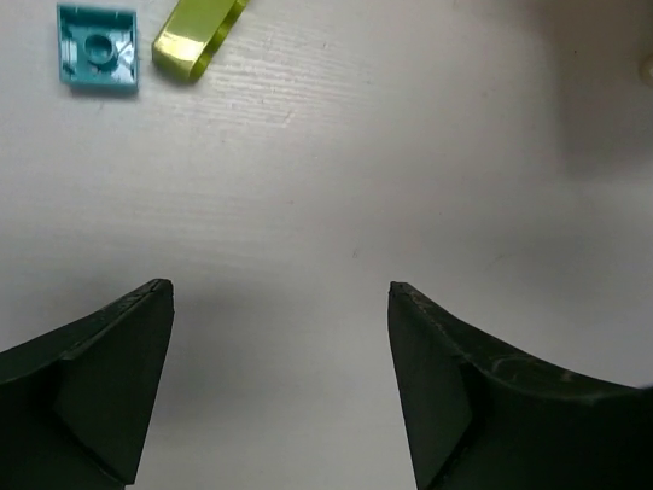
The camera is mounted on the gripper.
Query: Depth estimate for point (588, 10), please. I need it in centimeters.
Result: Around 30.1 centimeters.
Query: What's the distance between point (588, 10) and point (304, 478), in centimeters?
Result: Close to 33.8 centimeters.
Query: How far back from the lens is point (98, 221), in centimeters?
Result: It's about 22.5 centimeters away.
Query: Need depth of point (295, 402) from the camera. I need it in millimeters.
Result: 278 millimeters or so.
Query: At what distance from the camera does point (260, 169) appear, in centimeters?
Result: 24.9 centimeters or so.
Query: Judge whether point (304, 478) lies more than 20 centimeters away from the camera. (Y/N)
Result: Y
